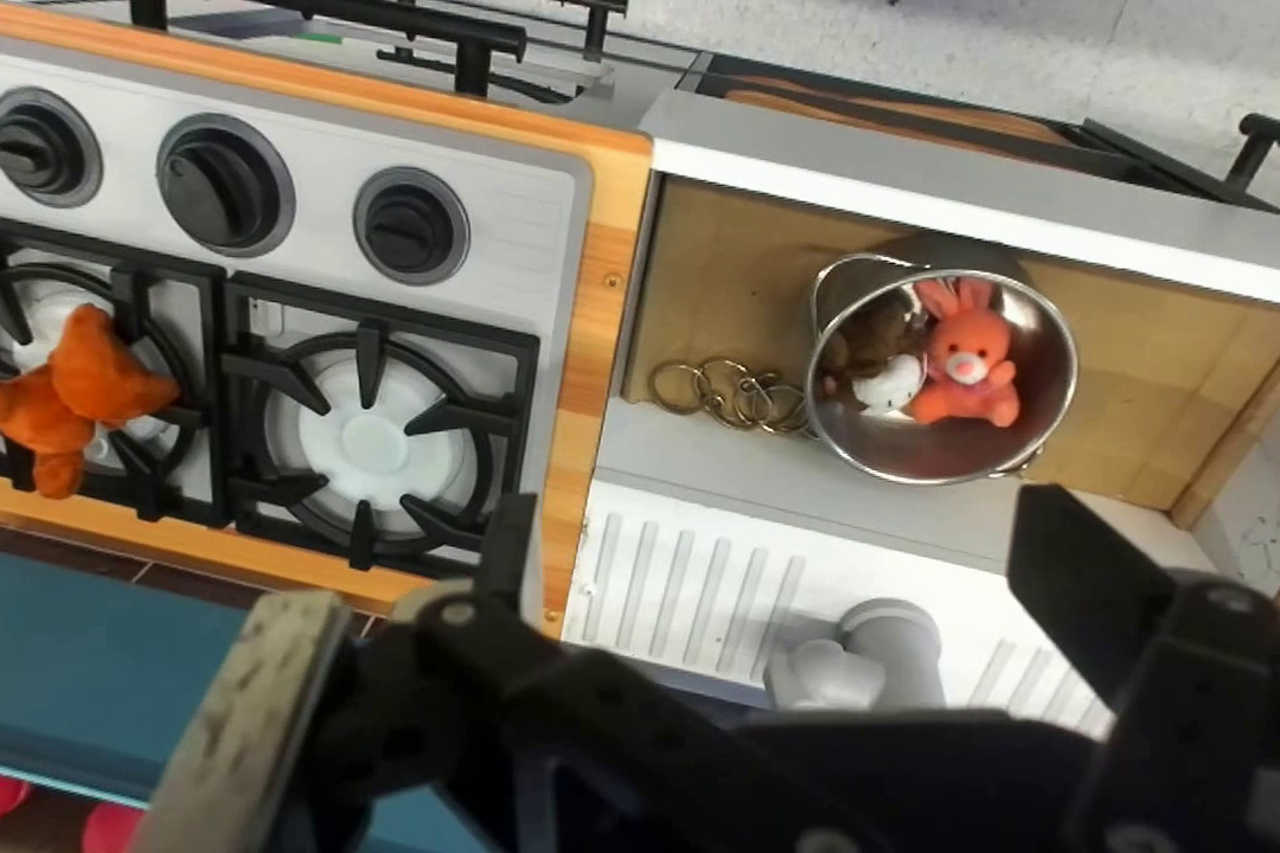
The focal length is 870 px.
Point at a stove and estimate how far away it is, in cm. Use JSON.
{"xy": [525, 225], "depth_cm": 34.6}
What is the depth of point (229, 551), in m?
0.456
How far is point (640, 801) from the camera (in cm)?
7.8
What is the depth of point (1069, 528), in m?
0.135
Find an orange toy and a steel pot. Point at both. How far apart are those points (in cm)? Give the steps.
Orange toy: at (104, 376), depth ≈ 35.6 cm
Steel pot: at (1047, 366), depth ≈ 40.6 cm
Offset in the image plane ≈ 40.9 cm
Depth offset = 40.6 - 35.6 = 5.0 cm
Straight-line distance = √(offset in the image plane² + depth offset²) = √(40.9² + 5.0²) = 41.2 cm
